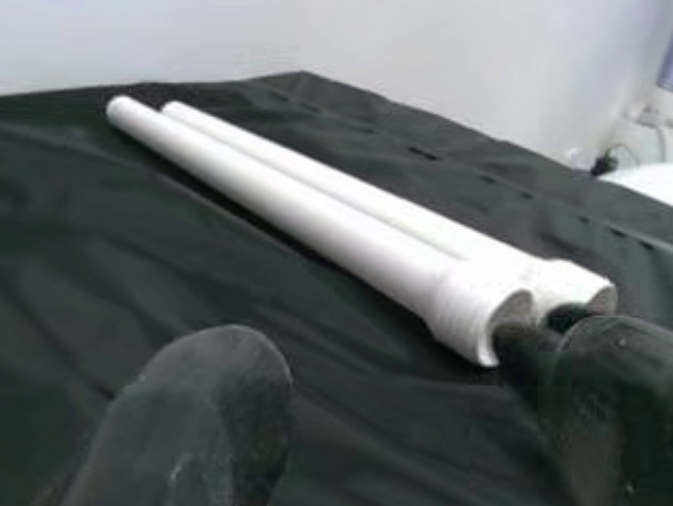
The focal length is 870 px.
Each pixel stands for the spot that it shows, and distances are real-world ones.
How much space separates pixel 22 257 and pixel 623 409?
0.46 metres

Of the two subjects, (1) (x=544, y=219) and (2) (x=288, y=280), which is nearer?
(2) (x=288, y=280)

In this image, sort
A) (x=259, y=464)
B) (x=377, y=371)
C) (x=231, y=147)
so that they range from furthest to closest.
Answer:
(x=231, y=147) → (x=377, y=371) → (x=259, y=464)

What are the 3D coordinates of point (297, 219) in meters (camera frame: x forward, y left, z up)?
(0.551, 0.025, 0.021)

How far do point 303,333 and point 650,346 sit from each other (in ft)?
1.31

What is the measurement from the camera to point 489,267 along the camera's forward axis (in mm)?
474

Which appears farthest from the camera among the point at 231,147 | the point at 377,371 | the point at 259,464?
the point at 231,147

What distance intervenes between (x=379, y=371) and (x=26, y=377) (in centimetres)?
17.7

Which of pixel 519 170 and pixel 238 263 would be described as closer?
pixel 238 263

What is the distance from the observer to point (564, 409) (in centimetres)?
9.3

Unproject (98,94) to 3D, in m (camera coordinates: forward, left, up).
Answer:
(0.733, 0.200, 0.132)

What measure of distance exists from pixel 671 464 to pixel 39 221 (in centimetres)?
50.3

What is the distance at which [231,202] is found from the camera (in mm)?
605

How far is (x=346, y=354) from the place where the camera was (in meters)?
0.46

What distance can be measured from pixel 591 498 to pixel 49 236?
1.548 feet

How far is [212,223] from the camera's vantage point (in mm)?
566

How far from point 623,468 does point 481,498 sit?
1.028 feet

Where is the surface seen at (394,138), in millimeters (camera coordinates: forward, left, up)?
(847, -57, 110)

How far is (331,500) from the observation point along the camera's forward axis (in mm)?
359

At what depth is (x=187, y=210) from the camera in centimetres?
57.8

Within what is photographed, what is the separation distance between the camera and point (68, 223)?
1.748 feet

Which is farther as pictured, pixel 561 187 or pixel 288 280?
pixel 561 187

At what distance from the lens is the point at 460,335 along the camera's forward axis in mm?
463
